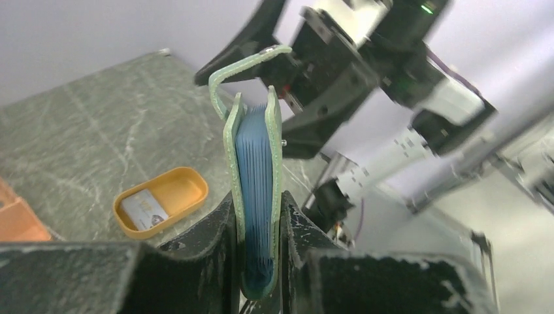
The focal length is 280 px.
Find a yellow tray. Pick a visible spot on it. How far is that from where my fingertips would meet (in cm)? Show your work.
Where the fingertips would meet: pixel (264, 192), depth ≈ 14.9 cm
Yellow tray: pixel (178, 188), depth ≈ 65.6 cm
Ahead = object depth − fingertip depth = 65.6 − 14.9 = 50.7 cm
Right of the fingertips ≈ -22.3 cm
Down from the fingertips ≈ 5.1 cm
Distance = √(ahead² + right² + down²) = √(50.7² + (-22.3)² + 5.1²) = 55.6 cm
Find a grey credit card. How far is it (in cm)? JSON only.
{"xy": [141, 206], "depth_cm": 57.7}
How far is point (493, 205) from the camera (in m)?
0.968
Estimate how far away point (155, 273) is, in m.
0.032
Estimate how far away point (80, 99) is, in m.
0.733
